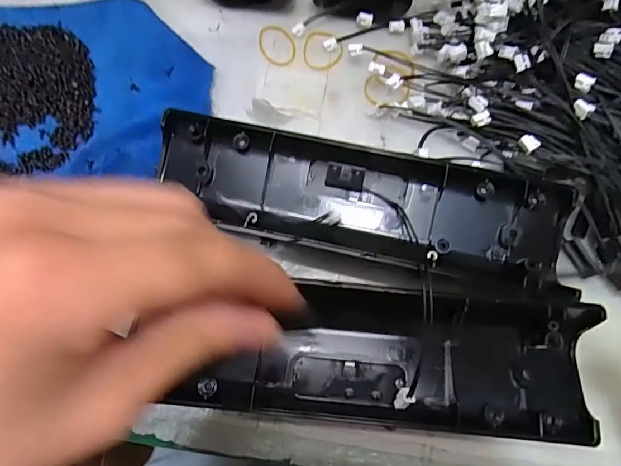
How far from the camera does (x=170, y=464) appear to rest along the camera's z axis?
0.424m

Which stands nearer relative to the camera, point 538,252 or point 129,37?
point 538,252

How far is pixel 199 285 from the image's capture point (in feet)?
0.366

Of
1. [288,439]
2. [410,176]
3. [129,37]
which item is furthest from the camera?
[129,37]

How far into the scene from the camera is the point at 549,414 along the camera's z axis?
0.235 metres

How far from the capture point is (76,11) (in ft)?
1.029

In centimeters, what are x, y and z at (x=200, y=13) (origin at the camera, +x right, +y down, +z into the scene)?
(-7.9, -15.8, 32.0)

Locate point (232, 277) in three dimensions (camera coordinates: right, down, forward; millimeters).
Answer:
(-21, 12, 120)

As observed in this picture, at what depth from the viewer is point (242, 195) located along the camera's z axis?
0.911 ft

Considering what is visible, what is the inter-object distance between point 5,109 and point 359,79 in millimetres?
235

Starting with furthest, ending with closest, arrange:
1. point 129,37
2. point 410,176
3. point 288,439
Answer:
point 129,37 > point 410,176 > point 288,439

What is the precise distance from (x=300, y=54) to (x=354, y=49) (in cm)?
4.0

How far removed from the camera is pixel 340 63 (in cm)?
30.9

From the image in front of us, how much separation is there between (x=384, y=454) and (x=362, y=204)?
0.142 metres

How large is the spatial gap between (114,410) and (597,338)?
253mm

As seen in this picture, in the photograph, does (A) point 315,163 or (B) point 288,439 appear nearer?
(B) point 288,439

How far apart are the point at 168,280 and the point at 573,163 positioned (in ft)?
0.820

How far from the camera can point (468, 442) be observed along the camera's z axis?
241 mm

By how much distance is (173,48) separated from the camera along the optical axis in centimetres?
29.7

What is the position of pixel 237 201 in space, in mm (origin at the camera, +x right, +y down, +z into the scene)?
(-45, -19, 277)

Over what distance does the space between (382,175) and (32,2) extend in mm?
289

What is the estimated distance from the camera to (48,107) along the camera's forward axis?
292 mm

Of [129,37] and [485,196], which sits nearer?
[485,196]
